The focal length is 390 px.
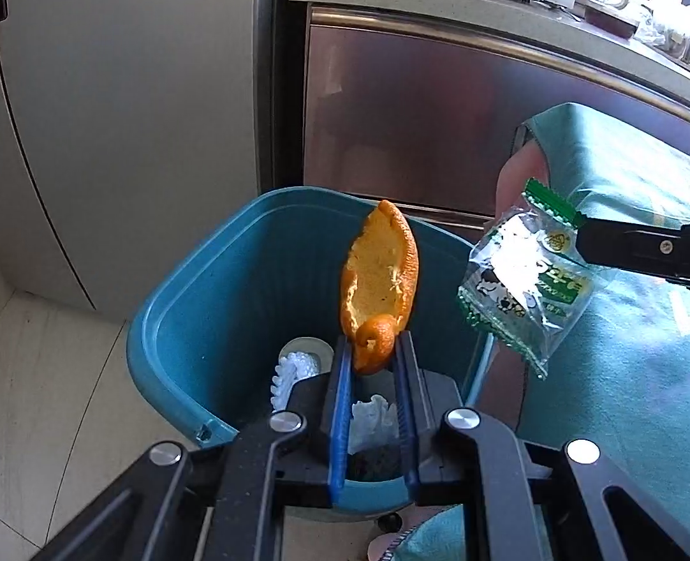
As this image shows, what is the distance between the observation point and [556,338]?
0.13 meters

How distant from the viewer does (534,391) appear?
0.17 metres

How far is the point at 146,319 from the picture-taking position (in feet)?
0.67

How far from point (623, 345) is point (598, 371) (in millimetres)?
25

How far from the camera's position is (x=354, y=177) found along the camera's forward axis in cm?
65.6

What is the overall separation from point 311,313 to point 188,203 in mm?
377

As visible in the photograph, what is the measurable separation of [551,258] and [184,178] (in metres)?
0.56

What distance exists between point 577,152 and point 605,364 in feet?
0.75

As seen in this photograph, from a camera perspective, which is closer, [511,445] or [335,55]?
[511,445]

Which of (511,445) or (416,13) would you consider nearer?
(511,445)

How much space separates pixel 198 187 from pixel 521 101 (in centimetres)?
52.3

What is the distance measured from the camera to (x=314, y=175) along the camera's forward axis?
2.169 feet

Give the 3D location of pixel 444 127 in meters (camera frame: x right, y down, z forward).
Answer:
(0.154, -0.236, 0.561)

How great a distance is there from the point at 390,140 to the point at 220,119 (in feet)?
0.88

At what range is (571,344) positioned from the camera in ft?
0.54

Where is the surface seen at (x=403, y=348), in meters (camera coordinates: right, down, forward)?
(0.017, 0.020, 0.114)

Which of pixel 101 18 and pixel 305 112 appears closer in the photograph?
pixel 101 18

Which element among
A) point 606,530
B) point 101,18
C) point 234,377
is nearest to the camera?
point 606,530

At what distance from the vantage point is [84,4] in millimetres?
352

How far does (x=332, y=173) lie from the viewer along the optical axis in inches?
25.75

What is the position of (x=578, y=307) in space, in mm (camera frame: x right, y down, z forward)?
(90, 12, 132)

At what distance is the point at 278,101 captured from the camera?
1.798 feet

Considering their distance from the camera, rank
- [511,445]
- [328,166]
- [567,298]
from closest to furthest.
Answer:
[511,445] → [567,298] → [328,166]
